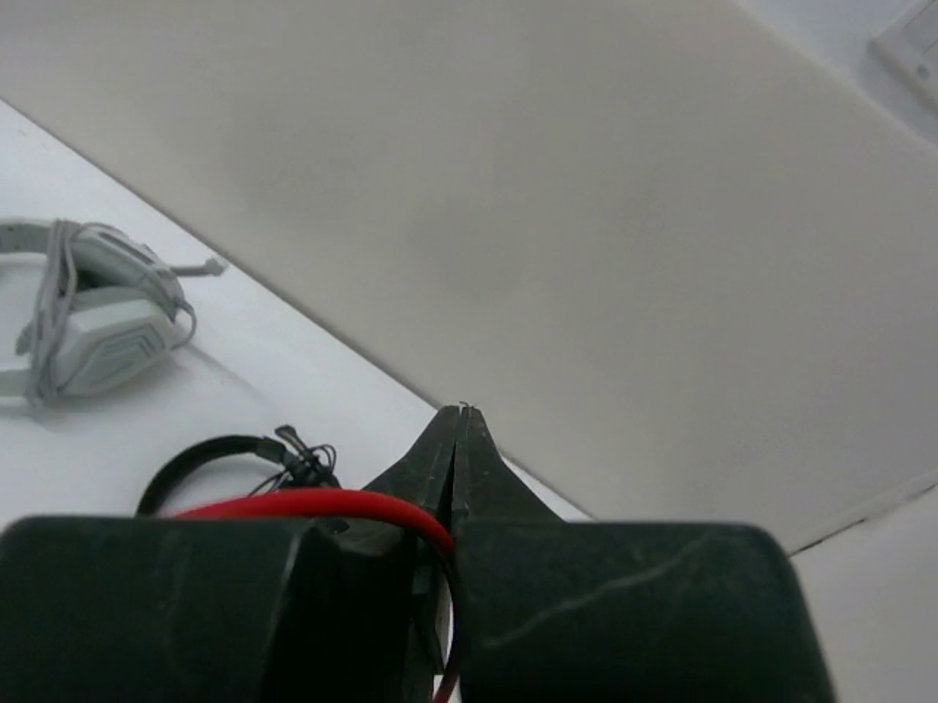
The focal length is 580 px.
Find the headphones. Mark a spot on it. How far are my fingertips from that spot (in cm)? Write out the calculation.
Where the fingertips would meet: at (459, 421), depth ≈ 14.9 cm
Headphones: at (109, 299), depth ≈ 47.5 cm
Forward = object depth − fingertip depth = 47.5 − 14.9 = 32.6 cm
Right of the fingertips ≈ -30.5 cm
Down from the fingertips ≈ -5.9 cm
Straight-line distance = √(forward² + right² + down²) = √(32.6² + (-30.5)² + (-5.9)²) = 45.0 cm
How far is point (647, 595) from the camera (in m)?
0.031
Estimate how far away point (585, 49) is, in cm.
43.9
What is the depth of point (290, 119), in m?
0.554
